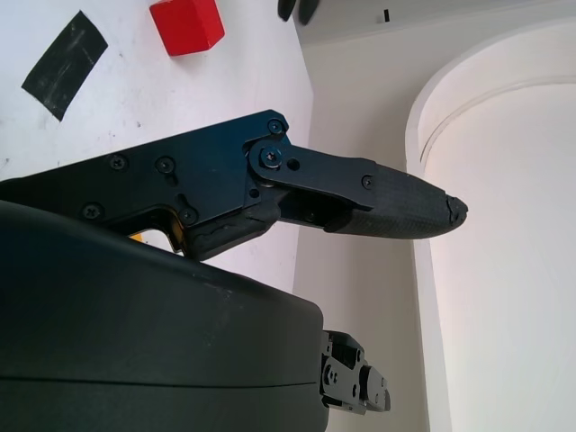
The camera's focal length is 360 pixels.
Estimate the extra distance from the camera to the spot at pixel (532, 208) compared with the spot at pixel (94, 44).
The spot at pixel (532, 208) sits 64.5 centimeters further back.
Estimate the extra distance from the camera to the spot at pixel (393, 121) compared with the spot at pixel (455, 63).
The spot at pixel (393, 121) sits 24.4 centimeters further back.
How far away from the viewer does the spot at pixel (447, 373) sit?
Depth: 80.4 centimeters.
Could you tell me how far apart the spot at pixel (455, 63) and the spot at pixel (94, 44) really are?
I get 99.0 centimeters.
